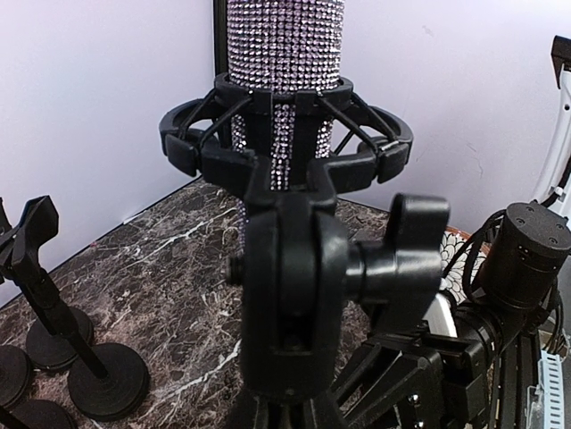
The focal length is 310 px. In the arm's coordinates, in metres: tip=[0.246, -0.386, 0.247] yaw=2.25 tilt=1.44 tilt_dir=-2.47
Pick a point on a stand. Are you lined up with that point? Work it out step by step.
Stand: at (285, 268)
Going straight down, the gripper lands at: (285, 378)
Error right in the image: about -0.003 m
Error up in the image: about -0.015 m, after correcting for the viewing angle (in raw pixels, the point is above the landing spot)
Image right, in the arm's axes = (cos(yaw), sin(yaw)) = (cos(2.25), sin(2.25)) = (-0.628, 0.778)
Image up, in the arm's axes = (-sin(yaw), cos(yaw)) = (-0.778, -0.628)
Move = error right * image right + error up * image up = -0.003 * (-0.628, 0.778) + (-0.015) * (-0.778, -0.628) = (0.014, 0.007) m
Goal = tip + move = (0.246, -0.386) + (0.014, 0.007) = (0.260, -0.379) m
Distance to move = sqrt(0.014^2 + 0.007^2) = 0.016 m
Lined up (within 0.02 m)? 0.016 < 0.02, so yes
